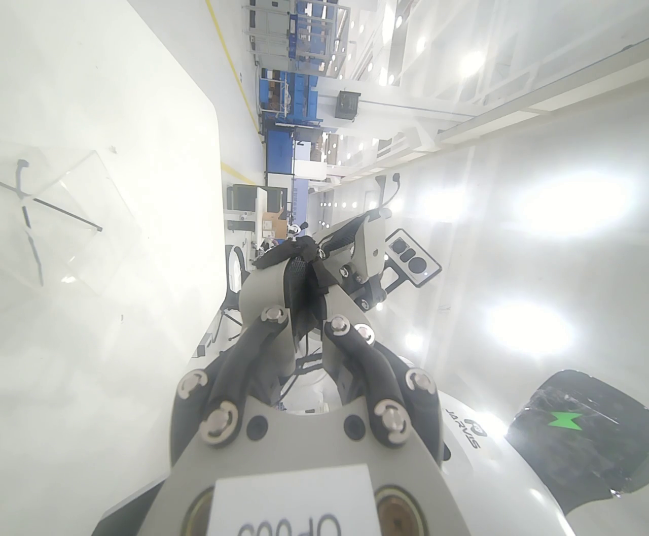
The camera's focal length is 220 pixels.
In camera coordinates, point (500, 133) has a depth of 383.7 cm.
From the lens, point (448, 380) is about 442.1 cm away.
Point (112, 265) is farther from the camera than point (340, 354) by 19.0 cm.
The depth of point (481, 43) is 372.3 cm.
